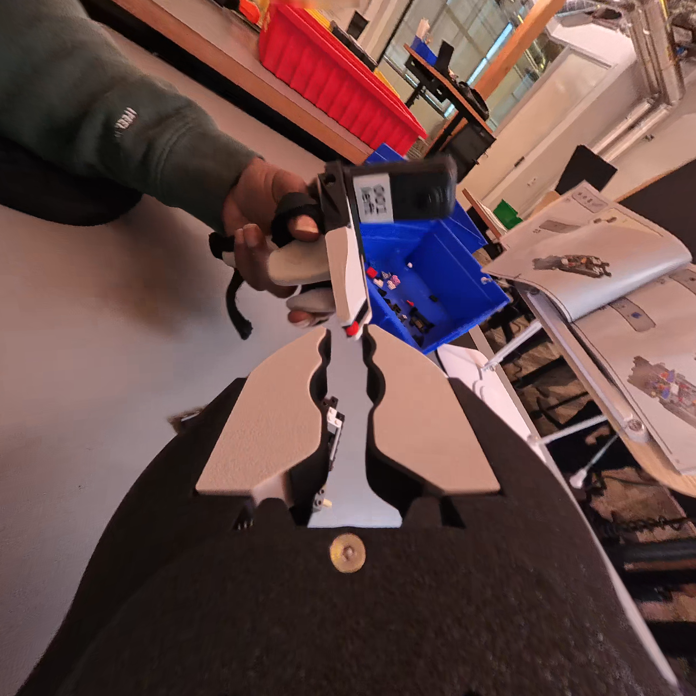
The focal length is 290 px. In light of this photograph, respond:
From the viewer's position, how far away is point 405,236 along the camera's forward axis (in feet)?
1.754

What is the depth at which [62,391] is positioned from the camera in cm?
18.0

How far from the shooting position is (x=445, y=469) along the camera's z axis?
67 mm

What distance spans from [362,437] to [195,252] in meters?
0.258

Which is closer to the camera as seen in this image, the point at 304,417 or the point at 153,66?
the point at 304,417

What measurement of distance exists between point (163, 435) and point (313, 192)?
209 millimetres

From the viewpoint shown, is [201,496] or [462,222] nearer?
[201,496]

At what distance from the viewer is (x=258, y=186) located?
0.728 feet

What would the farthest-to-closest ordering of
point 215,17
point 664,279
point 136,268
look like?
point 215,17, point 664,279, point 136,268

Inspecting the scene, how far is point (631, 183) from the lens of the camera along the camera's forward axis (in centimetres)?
367.4

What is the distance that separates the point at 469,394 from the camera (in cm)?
8.9

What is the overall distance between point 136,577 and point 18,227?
11.78 inches

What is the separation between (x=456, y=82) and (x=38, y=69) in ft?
11.770

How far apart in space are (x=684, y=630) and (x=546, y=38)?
6769 millimetres

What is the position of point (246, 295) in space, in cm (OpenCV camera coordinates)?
(-10.9, -5.6, 31.2)

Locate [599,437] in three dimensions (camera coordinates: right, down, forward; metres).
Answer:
(1.442, 0.515, 1.677)

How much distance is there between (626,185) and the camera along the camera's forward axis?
371.1 cm

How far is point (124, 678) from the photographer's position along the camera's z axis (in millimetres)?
38

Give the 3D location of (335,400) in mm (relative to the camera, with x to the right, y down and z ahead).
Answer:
(-13, 51, 288)

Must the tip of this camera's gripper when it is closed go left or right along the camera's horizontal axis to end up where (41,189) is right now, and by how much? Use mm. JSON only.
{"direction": "left", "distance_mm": 238}

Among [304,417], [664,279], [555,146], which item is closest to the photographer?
[304,417]

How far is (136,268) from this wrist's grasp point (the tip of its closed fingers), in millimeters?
224

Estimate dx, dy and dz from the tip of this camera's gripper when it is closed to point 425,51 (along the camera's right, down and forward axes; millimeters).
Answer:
(776, -2967, 2784)

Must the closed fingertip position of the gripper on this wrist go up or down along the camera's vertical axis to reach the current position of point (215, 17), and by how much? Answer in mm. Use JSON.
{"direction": "up", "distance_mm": 668}

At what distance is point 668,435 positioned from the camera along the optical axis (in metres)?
0.279

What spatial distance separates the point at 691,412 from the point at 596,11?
5.818 metres

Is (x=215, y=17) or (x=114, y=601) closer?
(x=114, y=601)
